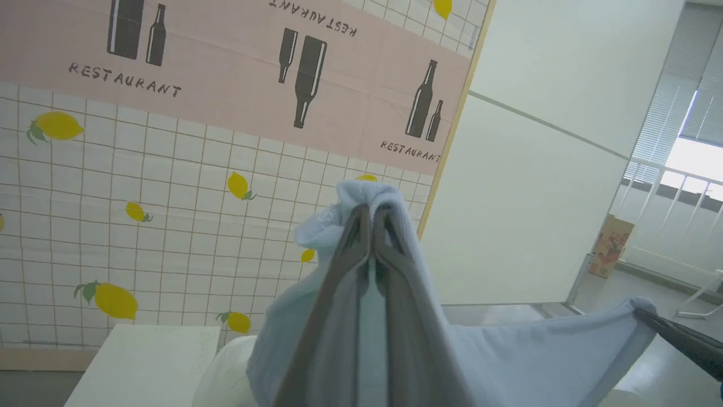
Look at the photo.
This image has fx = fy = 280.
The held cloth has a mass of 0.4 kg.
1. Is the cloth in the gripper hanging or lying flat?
Hanging from the gripper
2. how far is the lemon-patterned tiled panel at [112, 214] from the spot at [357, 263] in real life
65.6 centimeters.
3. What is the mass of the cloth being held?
0.4 kg
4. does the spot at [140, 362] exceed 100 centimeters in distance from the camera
No.
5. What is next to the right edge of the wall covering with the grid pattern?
A large plain white panel is next to it.
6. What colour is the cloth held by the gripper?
The cloth is light blue.
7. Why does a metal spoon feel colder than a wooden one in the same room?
Metal conducts heat away from your hand faster than wood does.
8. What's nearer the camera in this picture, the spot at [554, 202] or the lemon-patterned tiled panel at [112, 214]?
The lemon-patterned tiled panel at [112, 214].
